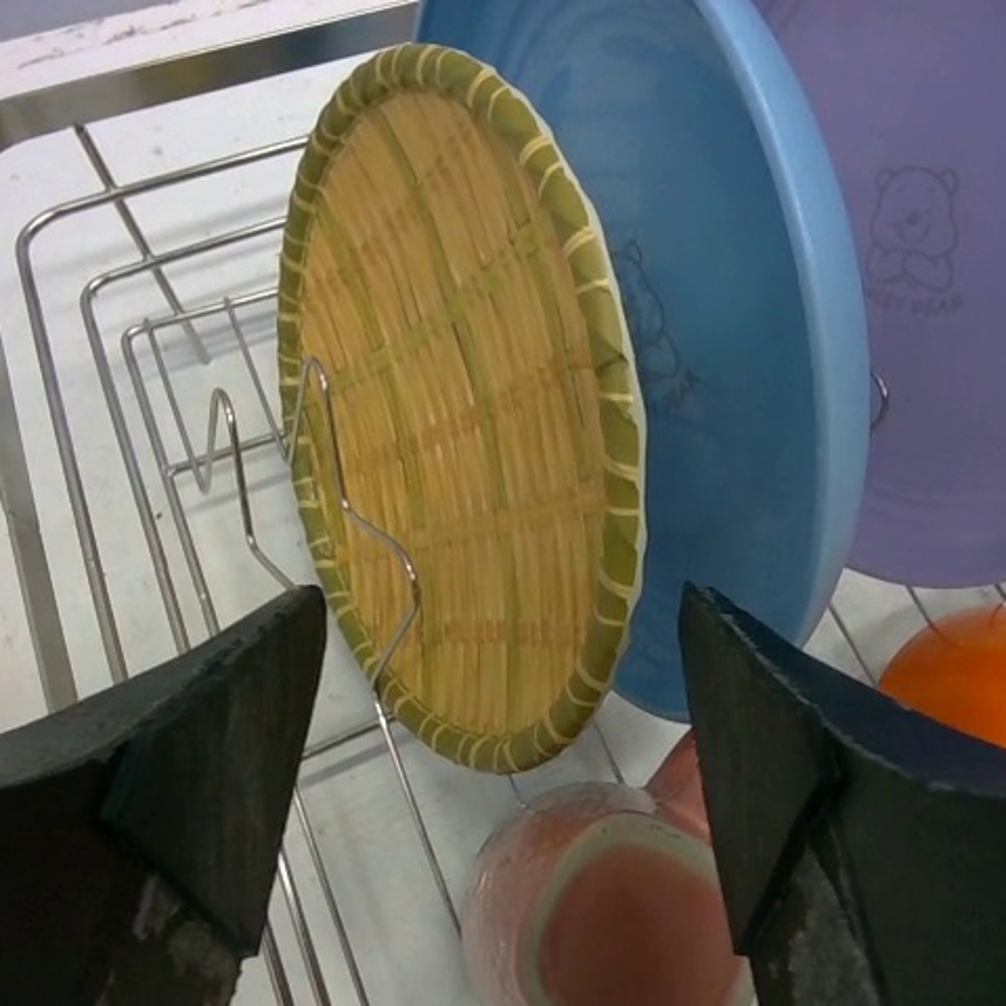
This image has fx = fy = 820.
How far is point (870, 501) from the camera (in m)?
0.24
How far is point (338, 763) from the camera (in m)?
0.27
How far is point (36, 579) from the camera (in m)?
0.18
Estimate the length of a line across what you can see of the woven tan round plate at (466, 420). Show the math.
Real size ≈ 16.2 cm
Edges: (408, 44), (515, 772)
Apparent size = √((515 − 408)² + (772 − 44)²) = 736 px
